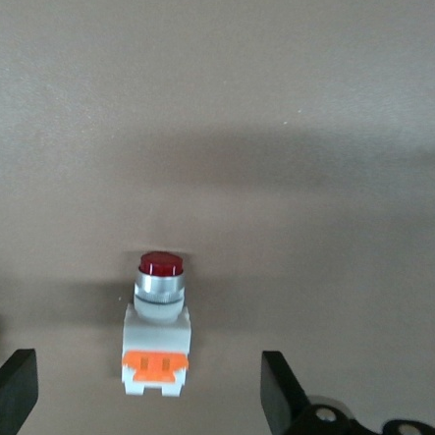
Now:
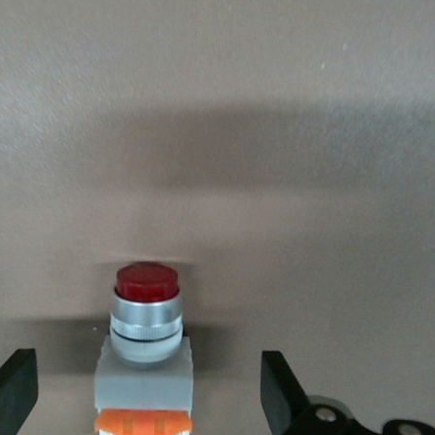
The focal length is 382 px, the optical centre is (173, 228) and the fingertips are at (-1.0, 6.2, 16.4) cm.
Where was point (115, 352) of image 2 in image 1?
[136, 310]
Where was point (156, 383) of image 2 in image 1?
[164, 333]
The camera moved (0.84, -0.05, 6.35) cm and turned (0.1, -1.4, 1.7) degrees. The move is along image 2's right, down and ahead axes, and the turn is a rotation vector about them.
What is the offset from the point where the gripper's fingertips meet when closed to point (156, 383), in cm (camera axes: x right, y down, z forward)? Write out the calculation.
Match in image 1: (164, 333)
Lens distortion: small
Corrected for the turn = (164, 333) rotated by (-0.1, 1.4, -1.7) degrees = (176, 334)
Disparity in y = 334 - 383 = -49 px
Pixels from centre = 334 - 228 = 106 px
Depth = (focal length · move down - pixels from centre · move ahead) / disparity = (382 · (-0.05) - 106 · 6.35) / (-49) = (-19.1 - 673.1) / (-49) = -692.2 / (-49) = 14.1 cm
Right of the camera = (x - centre x) · depth / focal length = (156 - 173) · 14.1 / 382 = -0.6 cm
Down from the camera = (y - centre y) · depth / focal length = (383 - 228) · 14.1 / 382 = 5.7 cm
Offset = (right, down, depth) - fingertips = (-0.6, 5.7, 14.1) - (-1.0, 6.2, 16.4) = (0.4, -0.5, -2.3) cm
Between the fingers? yes
